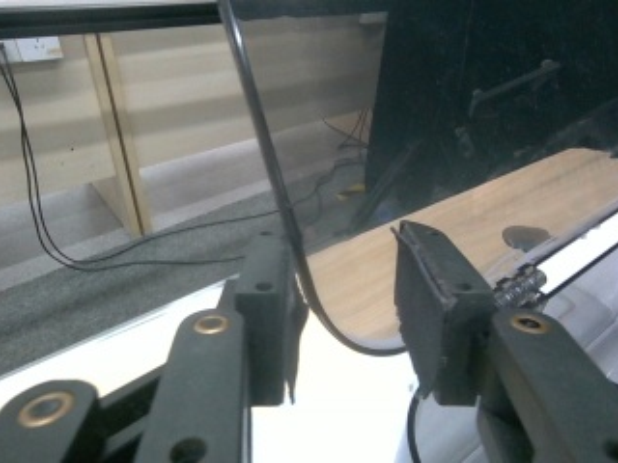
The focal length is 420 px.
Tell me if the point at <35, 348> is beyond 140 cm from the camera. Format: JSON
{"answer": false}
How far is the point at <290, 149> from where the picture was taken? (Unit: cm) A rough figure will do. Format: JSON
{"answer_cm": 14}
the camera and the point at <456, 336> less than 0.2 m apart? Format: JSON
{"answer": true}
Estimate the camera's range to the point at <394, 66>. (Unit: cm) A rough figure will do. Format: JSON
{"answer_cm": 17}
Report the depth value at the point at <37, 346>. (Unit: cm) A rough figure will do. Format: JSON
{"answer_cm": 103}
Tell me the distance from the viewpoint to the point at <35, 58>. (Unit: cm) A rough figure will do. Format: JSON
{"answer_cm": 94}
